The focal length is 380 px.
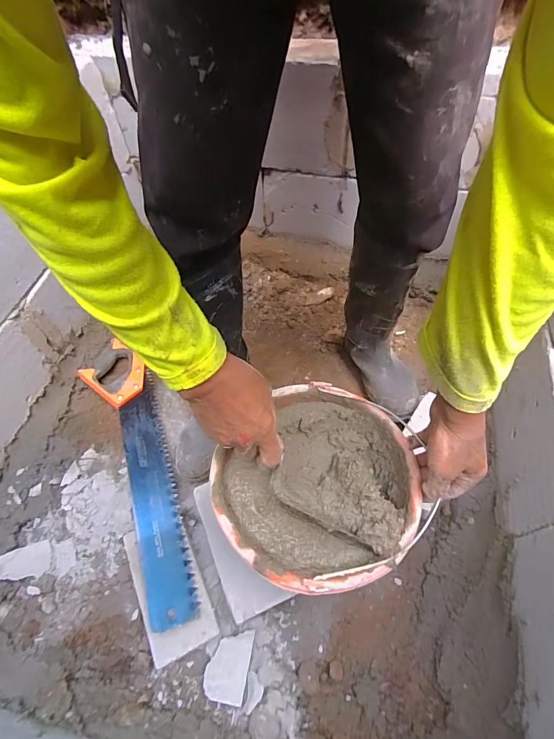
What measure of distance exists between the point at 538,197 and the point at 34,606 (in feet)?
2.71

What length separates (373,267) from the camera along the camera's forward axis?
1.992 feet

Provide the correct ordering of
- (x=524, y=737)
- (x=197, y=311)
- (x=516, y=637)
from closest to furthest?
(x=197, y=311), (x=524, y=737), (x=516, y=637)

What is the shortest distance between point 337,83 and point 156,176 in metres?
0.45

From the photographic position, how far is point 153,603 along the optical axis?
564 mm

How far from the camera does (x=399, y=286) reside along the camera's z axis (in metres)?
0.61

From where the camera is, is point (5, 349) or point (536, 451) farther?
point (5, 349)

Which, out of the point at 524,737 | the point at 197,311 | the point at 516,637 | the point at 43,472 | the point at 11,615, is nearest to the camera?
the point at 197,311

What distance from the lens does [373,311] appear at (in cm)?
67.4

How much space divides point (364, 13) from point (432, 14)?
0.312ft

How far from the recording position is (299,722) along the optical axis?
517 millimetres

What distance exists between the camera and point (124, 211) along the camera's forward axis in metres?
0.28

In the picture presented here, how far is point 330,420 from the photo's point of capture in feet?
1.70

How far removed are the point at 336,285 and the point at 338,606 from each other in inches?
27.23

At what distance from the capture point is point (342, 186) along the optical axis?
822mm

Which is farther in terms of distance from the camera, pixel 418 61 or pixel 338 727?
pixel 338 727

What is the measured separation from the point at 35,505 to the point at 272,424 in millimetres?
545

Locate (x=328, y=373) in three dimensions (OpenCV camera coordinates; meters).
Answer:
(0.113, 0.008, 0.840)

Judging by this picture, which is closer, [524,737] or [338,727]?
[524,737]

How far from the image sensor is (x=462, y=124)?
1.301 ft

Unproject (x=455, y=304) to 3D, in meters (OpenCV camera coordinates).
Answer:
(0.146, -0.053, 0.312)

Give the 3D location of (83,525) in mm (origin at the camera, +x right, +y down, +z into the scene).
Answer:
(-345, 277, 679)
